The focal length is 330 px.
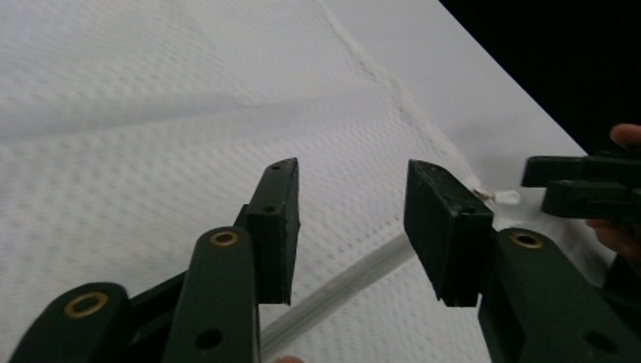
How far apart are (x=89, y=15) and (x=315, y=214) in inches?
6.80

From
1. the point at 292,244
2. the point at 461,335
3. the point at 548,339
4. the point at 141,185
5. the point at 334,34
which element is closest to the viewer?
the point at 548,339

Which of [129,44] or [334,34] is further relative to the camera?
[334,34]

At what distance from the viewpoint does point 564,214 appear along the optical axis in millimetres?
224

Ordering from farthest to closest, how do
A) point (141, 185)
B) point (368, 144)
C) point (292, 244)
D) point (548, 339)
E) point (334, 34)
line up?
1. point (334, 34)
2. point (368, 144)
3. point (141, 185)
4. point (292, 244)
5. point (548, 339)

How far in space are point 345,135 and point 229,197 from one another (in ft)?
0.320

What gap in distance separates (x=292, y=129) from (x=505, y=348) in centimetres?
16.8

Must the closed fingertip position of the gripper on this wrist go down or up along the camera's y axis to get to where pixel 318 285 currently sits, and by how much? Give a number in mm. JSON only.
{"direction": "down", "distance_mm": 44}

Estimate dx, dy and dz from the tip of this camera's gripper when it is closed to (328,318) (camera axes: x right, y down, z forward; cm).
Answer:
(-0.6, 5.8, 4.4)

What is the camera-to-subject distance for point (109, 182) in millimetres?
145

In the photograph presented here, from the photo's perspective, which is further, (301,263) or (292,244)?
(301,263)

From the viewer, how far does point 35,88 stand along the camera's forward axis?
15.2 cm

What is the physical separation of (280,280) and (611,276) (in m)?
0.328

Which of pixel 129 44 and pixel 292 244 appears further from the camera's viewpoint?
pixel 129 44

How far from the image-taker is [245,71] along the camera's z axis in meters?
0.217

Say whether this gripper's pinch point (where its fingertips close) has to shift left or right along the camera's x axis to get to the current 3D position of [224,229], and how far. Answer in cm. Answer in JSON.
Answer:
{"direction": "left", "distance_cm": 3.1}

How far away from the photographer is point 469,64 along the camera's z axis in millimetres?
407

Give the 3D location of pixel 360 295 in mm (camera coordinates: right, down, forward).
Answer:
(21, 59, 171)

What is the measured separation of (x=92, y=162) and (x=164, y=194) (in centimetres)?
3.3

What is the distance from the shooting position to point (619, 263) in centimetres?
27.1

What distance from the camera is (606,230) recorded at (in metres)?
0.258

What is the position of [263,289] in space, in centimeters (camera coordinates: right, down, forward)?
(-1.4, 2.6, 8.0)

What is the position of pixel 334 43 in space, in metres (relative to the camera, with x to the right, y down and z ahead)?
(0.012, -0.121, 0.286)

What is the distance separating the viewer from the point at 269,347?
0.458 feet

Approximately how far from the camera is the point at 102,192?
0.141 metres

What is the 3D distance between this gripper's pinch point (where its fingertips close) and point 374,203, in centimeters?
9.7

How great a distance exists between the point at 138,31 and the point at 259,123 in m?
0.092
